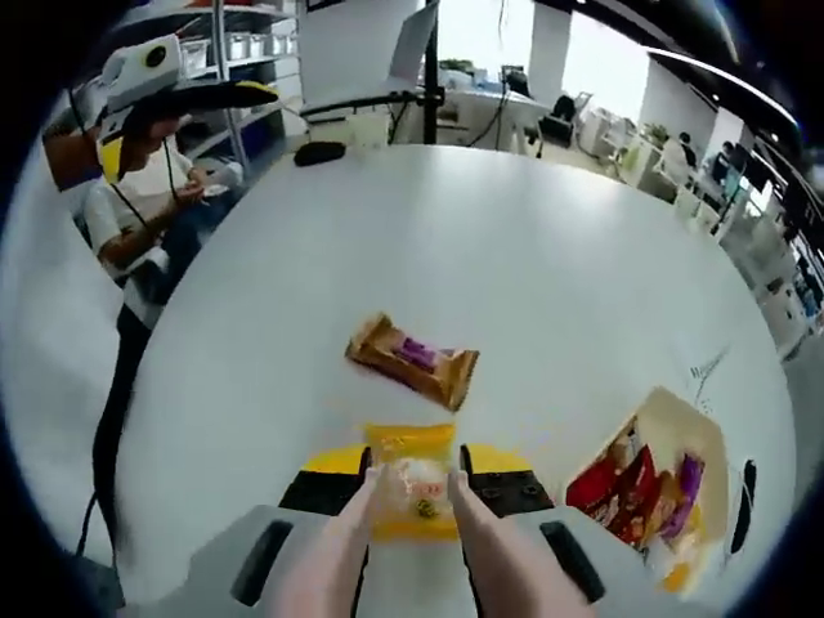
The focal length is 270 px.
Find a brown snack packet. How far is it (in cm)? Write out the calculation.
Location: (439, 374)
Edge pixels: (360, 329), (468, 383)
Size in the image = √((468 − 360)² + (383 − 329)²) = 121 px
Real size ≈ 8.1 cm
Depth = focal length × real size / size in the image = 270 × 8.1 / 121 = 18.1 cm
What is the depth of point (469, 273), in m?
0.243
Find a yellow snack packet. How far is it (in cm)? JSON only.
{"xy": [413, 502], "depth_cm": 12.0}
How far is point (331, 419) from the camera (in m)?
0.163
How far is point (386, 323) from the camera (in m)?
0.185
